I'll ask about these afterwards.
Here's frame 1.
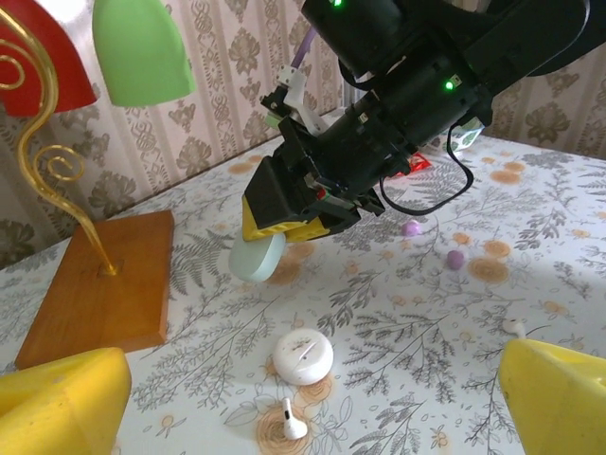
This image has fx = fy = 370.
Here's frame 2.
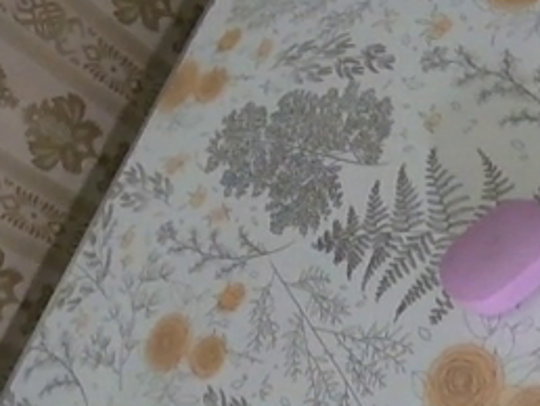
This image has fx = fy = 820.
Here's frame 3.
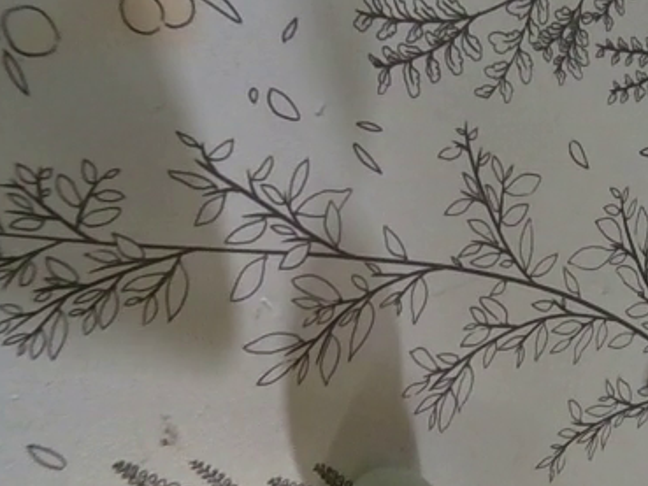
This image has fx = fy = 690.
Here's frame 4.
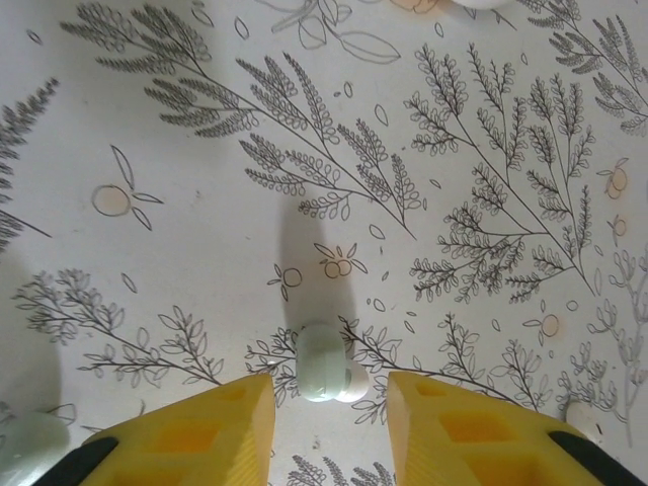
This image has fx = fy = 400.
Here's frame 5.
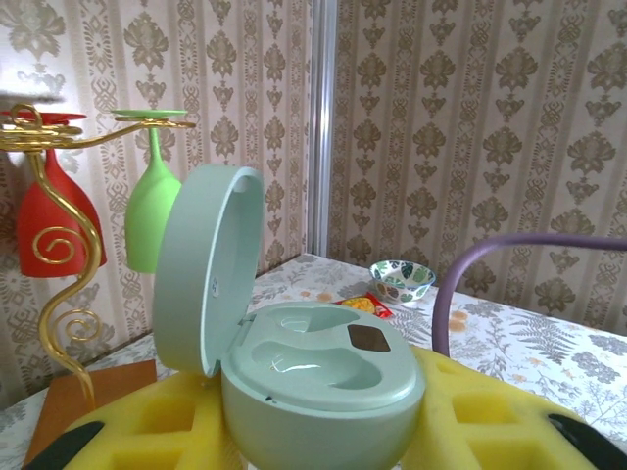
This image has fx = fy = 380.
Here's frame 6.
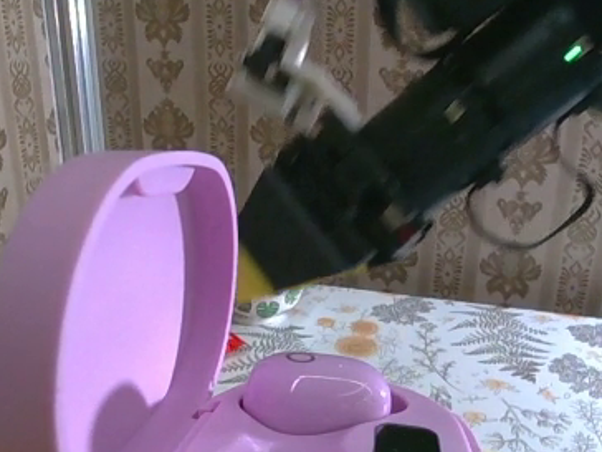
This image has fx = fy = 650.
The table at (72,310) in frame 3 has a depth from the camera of 89 millimeters.
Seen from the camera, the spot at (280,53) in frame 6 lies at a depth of 318 millimeters.
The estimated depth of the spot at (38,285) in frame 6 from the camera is 63 millimeters.
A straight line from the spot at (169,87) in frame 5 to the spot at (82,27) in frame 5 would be 133 millimeters long.
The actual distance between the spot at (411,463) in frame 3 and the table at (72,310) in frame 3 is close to 57 millimeters.
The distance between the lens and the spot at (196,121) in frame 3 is 90 millimeters.
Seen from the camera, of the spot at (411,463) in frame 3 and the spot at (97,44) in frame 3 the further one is the spot at (411,463) in frame 3.
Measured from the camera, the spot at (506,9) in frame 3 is 103 millimeters away.
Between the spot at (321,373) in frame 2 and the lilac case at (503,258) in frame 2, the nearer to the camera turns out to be the lilac case at (503,258) in frame 2.
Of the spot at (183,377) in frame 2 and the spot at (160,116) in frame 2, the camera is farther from the spot at (160,116) in frame 2.
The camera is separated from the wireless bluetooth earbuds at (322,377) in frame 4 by 116 millimeters.
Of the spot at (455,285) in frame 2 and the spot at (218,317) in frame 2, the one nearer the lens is the spot at (455,285) in frame 2.
